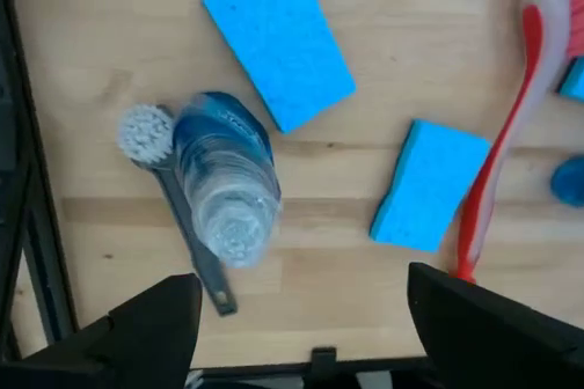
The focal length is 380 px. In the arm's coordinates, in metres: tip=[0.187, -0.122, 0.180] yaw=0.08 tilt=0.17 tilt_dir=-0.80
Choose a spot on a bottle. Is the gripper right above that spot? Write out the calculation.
Bottle: pixel (220, 137)
Going straight down, the gripper lands at: (279, 207)
Error right in the image ≈ -0.023 m
Error up in the image ≈ 0.017 m
Image right, in the arm's axes = (cos(yaw), sin(yaw)) = (cos(0.08), sin(0.08)) = (0.997, 0.080)
Image up, in the arm's axes = (-sin(yaw), cos(yaw)) = (-0.080, 0.997)
Move = error right * image right + error up * image up = -0.023 * (0.997, 0.080) + 0.017 * (-0.080, 0.997) = (-0.024, 0.015) m
New position = tip + move = (0.187, -0.122) + (-0.024, 0.015) = (0.163, -0.107) m
Distance to move = sqrt((-0.024)^2 + 0.015^2) = 0.028 m
Lined up (within 0.02 m)? 0.028 >= 0.02, so no
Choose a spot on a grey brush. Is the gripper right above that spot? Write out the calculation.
Grey brush: pixel (145, 126)
Going straight down, the gripper lands at: (279, 207)
Error right in the image ≈ -0.071 m
Error up in the image ≈ 0.007 m
Image right, in the arm's axes = (cos(yaw), sin(yaw)) = (cos(0.08), sin(0.08)) = (0.997, 0.080)
Image up, in the arm's axes = (-sin(yaw), cos(yaw)) = (-0.080, 0.997)
Move = error right * image right + error up * image up = -0.071 * (0.997, 0.080) + 0.007 * (-0.080, 0.997) = (-0.071, 0.001) m
New position = tip + move = (0.187, -0.122) + (-0.071, 0.001) = (0.116, -0.121) m
Distance to move = sqrt((-0.071)^2 + 0.001^2) = 0.071 m
Lined up (within 0.02 m)? 0.071 >= 0.02, so no
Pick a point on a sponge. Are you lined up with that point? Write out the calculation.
Sponge: pixel (444, 152)
Going straight down, the gripper lands at: (279, 207)
Error right in the image ≈ 0.148 m
Error up in the image ≈ -0.027 m (measured in the arm's xy plane; from this camera angle, the point appears above the landing spot)
Image right, in the arm's axes = (cos(yaw), sin(yaw)) = (cos(0.08), sin(0.08)) = (0.997, 0.080)
Image up, in the arm's axes = (-sin(yaw), cos(yaw)) = (-0.080, 0.997)
Move = error right * image right + error up * image up = 0.148 * (0.997, 0.080) + (-0.027) * (-0.080, 0.997) = (0.150, -0.015) m
New position = tip + move = (0.187, -0.122) + (0.150, -0.015) = (0.337, -0.137) m
Distance to move = sqrt(0.150^2 + (-0.015)^2) = 0.151 m
Lined up (within 0.02 m)? 0.151 >= 0.02, so no
